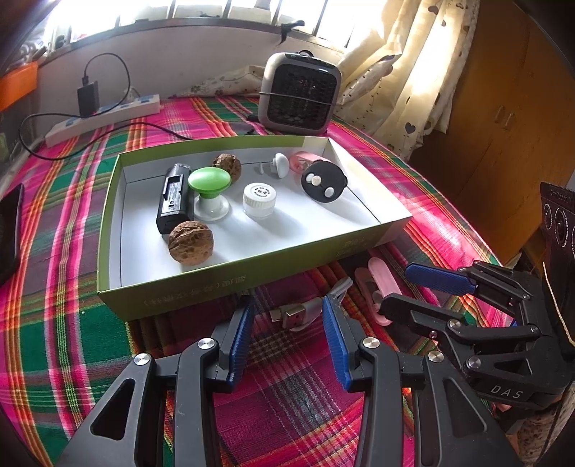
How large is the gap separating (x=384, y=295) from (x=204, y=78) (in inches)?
23.42

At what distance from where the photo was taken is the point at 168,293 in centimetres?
9.9

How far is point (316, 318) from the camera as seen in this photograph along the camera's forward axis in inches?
5.35

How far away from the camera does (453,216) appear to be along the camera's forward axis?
0.299 m

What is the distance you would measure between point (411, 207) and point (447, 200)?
156mm

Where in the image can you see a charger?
(88,98)

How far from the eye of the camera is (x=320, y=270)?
0.533 ft

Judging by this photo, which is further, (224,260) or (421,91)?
(421,91)

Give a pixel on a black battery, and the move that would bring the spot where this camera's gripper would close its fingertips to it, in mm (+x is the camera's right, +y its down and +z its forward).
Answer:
(173, 198), offset (-83, -69, 14)

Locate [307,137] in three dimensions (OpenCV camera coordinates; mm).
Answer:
(23, -124, 237)

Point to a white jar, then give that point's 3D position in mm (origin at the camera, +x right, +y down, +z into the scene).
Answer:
(259, 199), at (-21, -34, 166)

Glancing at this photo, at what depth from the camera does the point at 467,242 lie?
259 mm

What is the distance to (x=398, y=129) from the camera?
755 mm

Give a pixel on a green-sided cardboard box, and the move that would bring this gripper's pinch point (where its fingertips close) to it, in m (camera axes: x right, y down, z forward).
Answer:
[230, 284], offset (-0.031, -0.012, -0.011)

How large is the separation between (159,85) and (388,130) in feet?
2.758

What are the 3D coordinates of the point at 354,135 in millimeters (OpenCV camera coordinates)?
(145, -233, 419)

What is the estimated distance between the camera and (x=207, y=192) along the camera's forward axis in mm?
144

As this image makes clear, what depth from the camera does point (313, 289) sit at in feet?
0.494

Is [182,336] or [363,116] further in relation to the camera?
[363,116]

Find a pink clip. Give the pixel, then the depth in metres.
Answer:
(381, 287), 0.136 metres

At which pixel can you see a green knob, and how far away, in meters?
(209, 183), 0.147 meters

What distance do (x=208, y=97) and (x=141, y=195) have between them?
393mm

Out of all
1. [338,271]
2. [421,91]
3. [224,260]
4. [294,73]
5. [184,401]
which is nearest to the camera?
[184,401]
